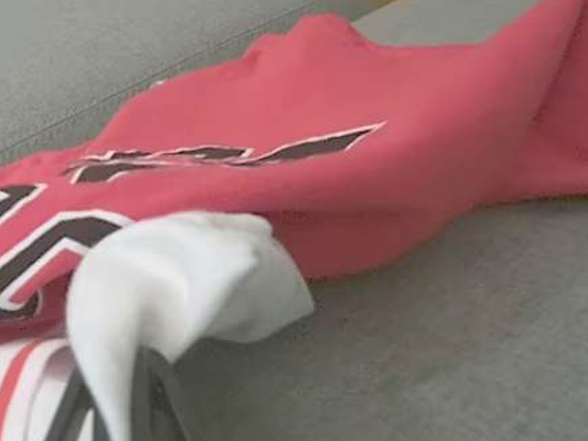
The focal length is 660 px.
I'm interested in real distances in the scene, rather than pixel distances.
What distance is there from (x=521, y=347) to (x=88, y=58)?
40.8cm

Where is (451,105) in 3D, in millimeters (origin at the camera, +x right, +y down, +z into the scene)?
(38, -28, 186)

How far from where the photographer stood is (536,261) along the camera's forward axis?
0.201m

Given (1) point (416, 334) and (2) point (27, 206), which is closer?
(2) point (27, 206)

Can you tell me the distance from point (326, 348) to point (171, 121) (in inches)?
5.55

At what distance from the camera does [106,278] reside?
101mm

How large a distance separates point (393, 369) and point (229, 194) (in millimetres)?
60

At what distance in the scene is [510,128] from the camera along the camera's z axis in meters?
0.195

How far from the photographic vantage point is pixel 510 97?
194mm

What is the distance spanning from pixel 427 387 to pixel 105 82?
0.385 m

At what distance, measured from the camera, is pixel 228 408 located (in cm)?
15.7

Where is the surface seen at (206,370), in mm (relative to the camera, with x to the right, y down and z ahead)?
(-22, 38, 167)

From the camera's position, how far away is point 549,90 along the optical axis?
0.212 metres

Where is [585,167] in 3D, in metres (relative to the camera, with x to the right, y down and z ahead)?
(0.081, -0.014, 0.216)

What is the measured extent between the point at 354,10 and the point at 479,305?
50.0 centimetres

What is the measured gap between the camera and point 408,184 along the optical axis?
0.174 meters

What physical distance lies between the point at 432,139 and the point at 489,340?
51mm

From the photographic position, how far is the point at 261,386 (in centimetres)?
16.3

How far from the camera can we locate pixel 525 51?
199mm
